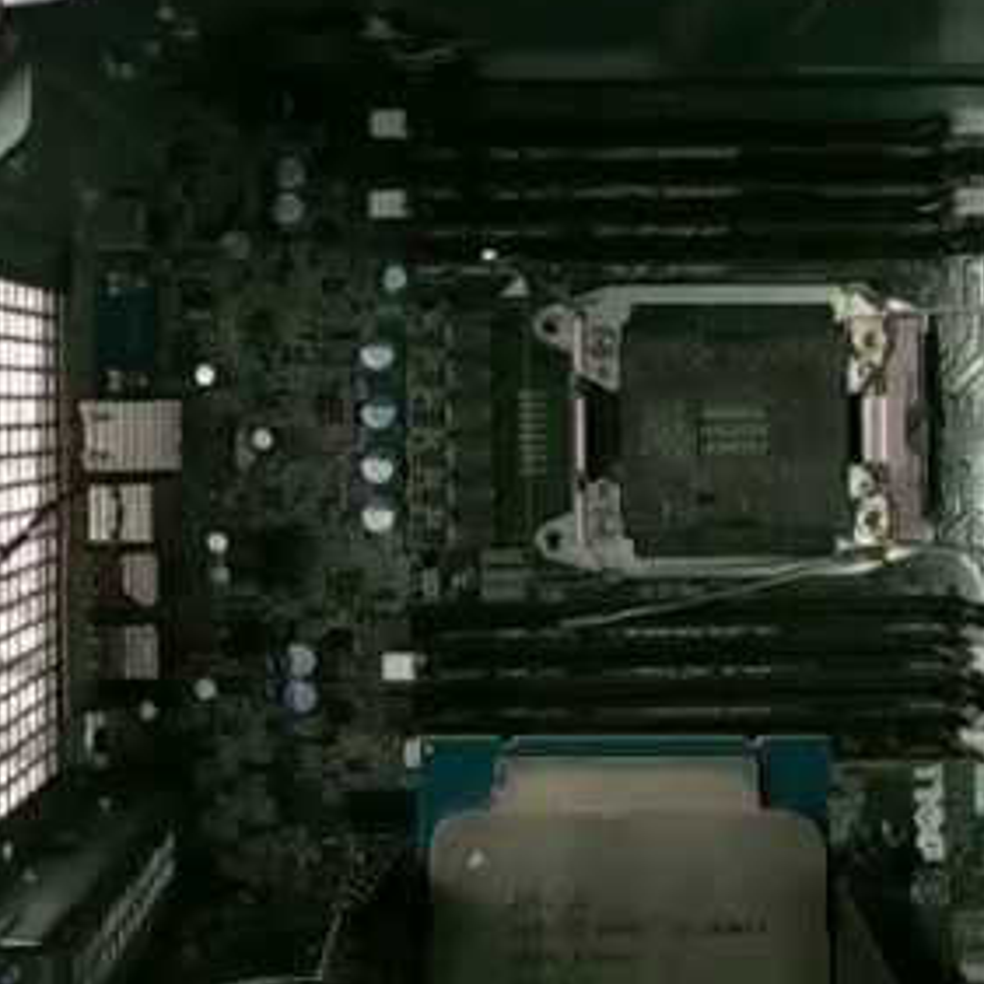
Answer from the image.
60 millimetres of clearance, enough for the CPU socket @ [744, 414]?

no

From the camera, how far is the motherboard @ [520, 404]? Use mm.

363 millimetres

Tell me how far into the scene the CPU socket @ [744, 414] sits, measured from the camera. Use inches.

14.3 inches

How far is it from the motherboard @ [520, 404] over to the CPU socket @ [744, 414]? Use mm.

58 millimetres

